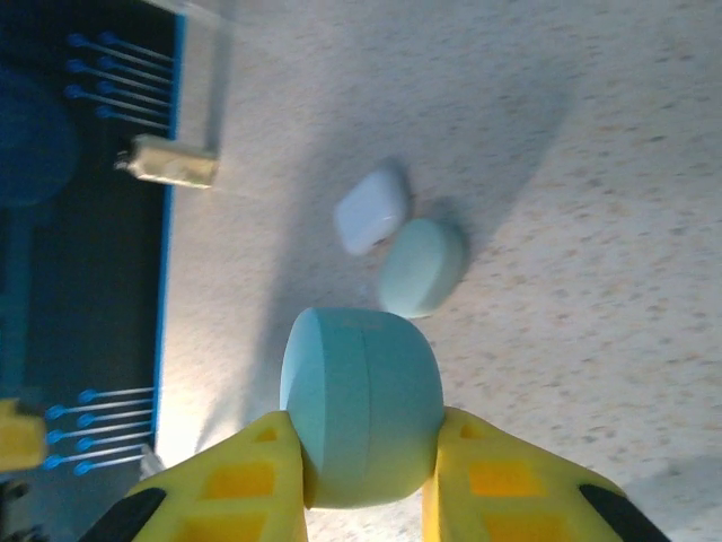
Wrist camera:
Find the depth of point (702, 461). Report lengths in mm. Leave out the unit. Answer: 162
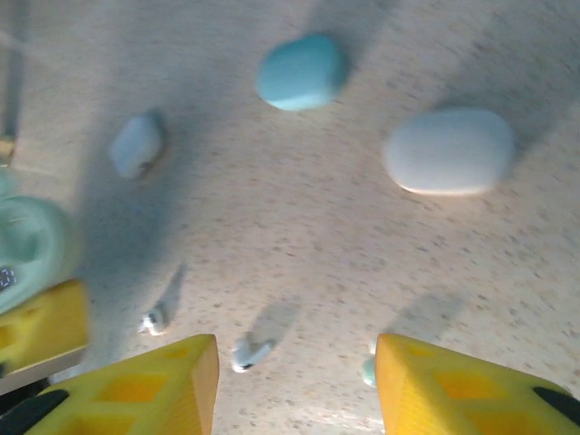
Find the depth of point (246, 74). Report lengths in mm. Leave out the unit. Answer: 278
